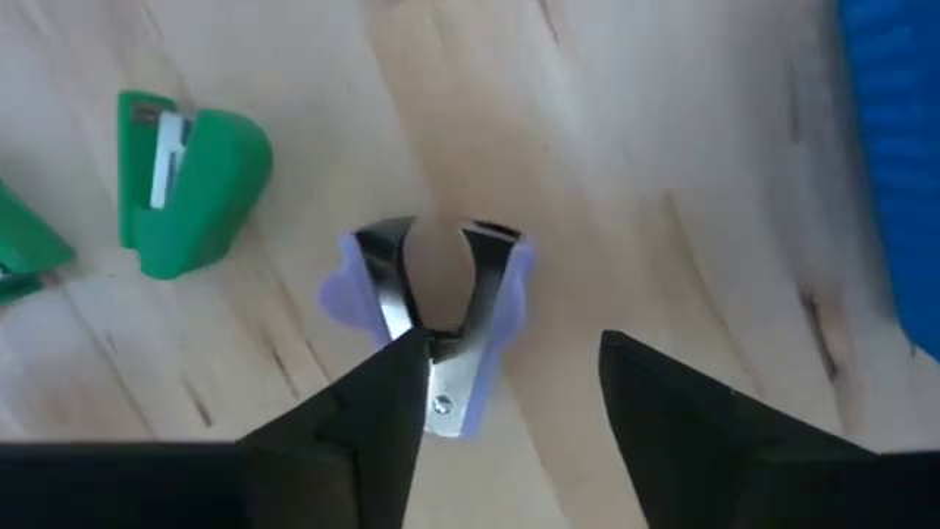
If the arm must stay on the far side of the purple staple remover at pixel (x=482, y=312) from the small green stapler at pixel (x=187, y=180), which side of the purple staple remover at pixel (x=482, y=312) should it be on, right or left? right
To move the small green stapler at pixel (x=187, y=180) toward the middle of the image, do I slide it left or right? right
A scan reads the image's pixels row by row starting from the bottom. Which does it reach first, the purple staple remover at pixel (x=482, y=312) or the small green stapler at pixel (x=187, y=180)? the purple staple remover
